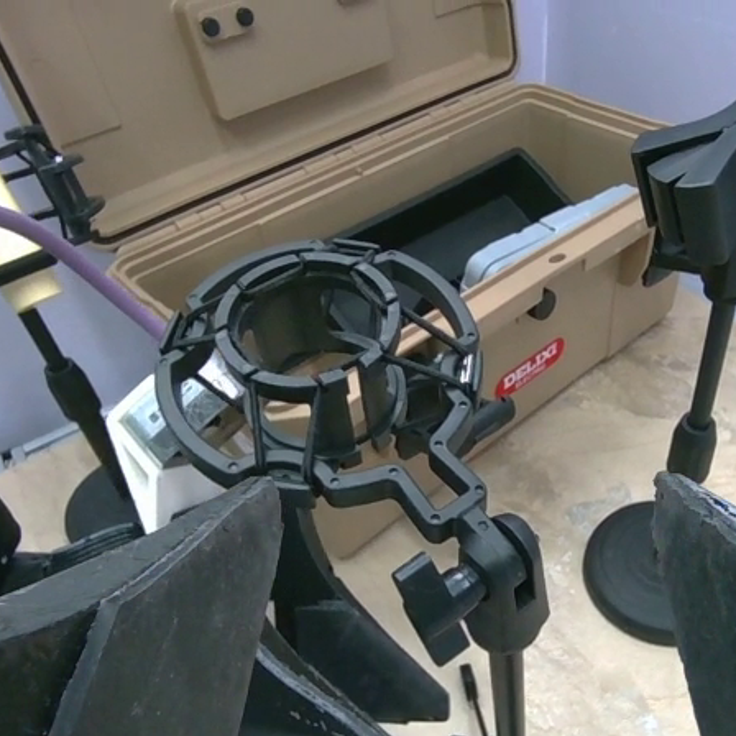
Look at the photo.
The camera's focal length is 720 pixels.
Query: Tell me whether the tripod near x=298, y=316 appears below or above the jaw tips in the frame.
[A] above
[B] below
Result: [A]
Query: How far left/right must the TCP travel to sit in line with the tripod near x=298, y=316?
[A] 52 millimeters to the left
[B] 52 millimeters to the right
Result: [A]
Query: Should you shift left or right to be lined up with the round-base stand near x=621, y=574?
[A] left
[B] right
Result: [B]
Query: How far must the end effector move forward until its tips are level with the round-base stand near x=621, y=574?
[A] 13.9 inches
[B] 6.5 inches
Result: [B]
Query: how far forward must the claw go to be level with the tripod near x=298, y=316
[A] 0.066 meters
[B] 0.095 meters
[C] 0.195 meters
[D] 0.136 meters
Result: [B]
